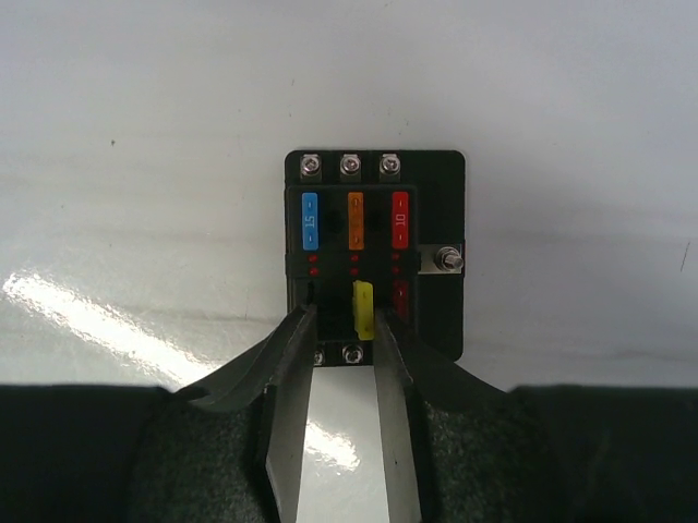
**lateral delta fingertips to the yellow fuse at pixel (363, 308)
[inches]**
0.4 right

**What side-to-side motion aligns the claw with the fuse box at pixel (375, 251)? [inches]**
0.5 right

